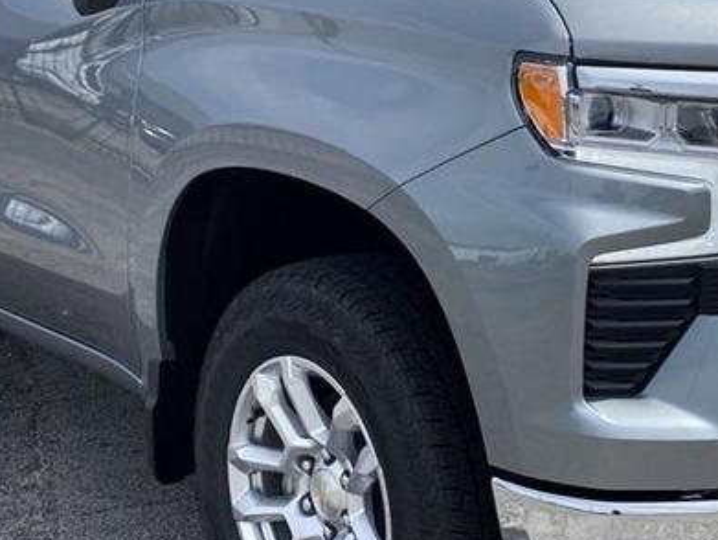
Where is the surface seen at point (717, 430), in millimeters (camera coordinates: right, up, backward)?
(522, -235, -2361)

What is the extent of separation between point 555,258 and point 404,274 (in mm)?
505

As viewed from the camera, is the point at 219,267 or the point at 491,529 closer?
the point at 491,529

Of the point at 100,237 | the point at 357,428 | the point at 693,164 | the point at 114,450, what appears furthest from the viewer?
the point at 114,450

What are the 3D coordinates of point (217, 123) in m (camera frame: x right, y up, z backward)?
(-0.26, 0.27, -3.03)

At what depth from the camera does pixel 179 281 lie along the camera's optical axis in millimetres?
3334

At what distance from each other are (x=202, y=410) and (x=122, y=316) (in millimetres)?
379

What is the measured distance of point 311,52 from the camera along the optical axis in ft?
9.42

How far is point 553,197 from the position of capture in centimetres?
241

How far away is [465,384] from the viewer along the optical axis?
106 inches

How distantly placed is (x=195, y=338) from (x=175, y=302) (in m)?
0.10

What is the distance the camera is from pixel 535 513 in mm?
2491

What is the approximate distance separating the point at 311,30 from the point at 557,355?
81cm

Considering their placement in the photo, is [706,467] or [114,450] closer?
[706,467]

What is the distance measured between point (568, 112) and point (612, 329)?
329 millimetres

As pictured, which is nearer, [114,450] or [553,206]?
[553,206]

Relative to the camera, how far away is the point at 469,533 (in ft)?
8.69

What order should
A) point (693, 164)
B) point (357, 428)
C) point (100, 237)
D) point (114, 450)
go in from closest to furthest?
1. point (693, 164)
2. point (357, 428)
3. point (100, 237)
4. point (114, 450)

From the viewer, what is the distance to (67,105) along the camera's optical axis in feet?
11.5

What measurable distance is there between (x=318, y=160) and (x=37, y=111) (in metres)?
1.03

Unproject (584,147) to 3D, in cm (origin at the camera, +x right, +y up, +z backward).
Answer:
(34, 18, -241)

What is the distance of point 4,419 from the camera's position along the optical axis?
493 centimetres

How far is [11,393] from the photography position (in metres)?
5.18
